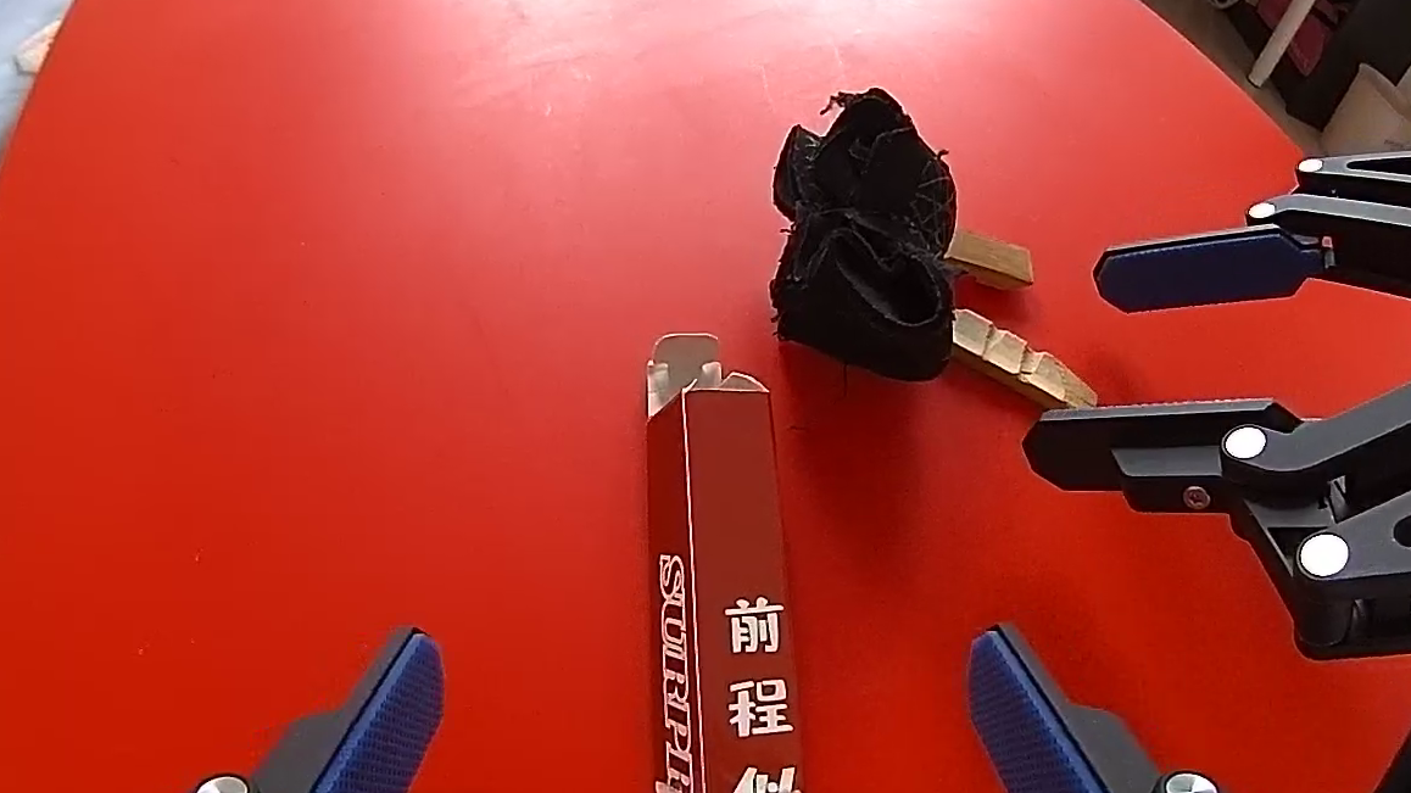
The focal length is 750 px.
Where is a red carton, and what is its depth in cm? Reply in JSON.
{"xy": [729, 759], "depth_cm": 11.2}
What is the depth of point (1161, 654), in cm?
13.9
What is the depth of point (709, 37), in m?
0.227
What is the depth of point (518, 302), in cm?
16.8
